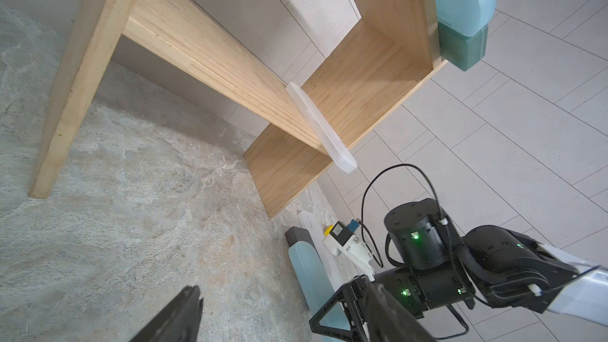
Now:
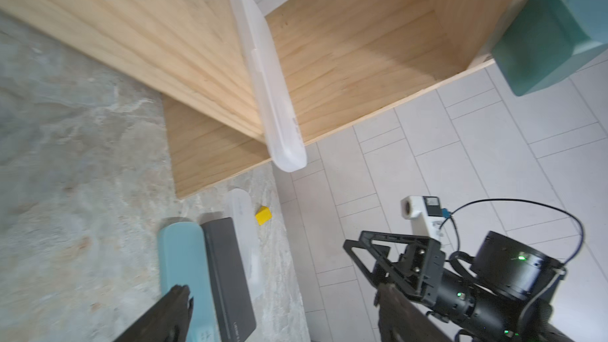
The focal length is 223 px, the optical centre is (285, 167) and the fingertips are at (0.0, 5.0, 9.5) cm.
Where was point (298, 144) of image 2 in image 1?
[347, 151]
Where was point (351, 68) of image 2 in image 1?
[363, 94]
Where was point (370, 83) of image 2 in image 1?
[378, 98]
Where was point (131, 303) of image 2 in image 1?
[262, 277]
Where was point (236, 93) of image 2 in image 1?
[302, 124]
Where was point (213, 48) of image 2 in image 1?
[286, 107]
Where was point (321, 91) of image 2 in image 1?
[348, 114]
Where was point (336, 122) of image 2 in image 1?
[363, 128]
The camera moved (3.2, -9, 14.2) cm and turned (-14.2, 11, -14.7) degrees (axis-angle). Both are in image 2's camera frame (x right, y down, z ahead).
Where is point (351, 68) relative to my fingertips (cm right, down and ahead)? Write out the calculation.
In image 1: (363, 94)
Lens distortion: small, but non-square pixels can throw off triangulation
Depth by eye ≈ 27.1 cm
Right of the camera ≈ 8.1 cm
Down from the camera ≈ -11.3 cm
Offset = (right, down, depth) - fingertips = (8.1, -11.3, 27.1) - (0.0, 5.0, 9.5) = (8.1, -16.3, 17.6) cm
Between the fingers? no
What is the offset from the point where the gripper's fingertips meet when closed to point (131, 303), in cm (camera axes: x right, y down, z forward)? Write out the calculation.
In image 1: (262, 277)
Lens distortion: small
Corrected for the turn = (262, 277) rotated by (14.2, -11, 14.7) degrees = (201, 204)
Disparity in y = 204 - 303 = -99 px
Pixels from centre = 204 - 167 = 37 px
Depth = (focal length · move down - pixels from centre · move ahead) / disparity = (223 · (-9) - 37 · 14.2) / (-99) = (-2007 - 525.4) / (-99) = -2532.4 / (-99) = 25.6 cm
Right of the camera ≈ -17.6 cm
Down from the camera ≈ 14.5 cm
Offset = (right, down, depth) - fingertips = (-17.6, 14.5, 25.6) - (0.0, 5.0, 9.5) = (-17.6, 9.5, 16.1) cm
Between the fingers? no
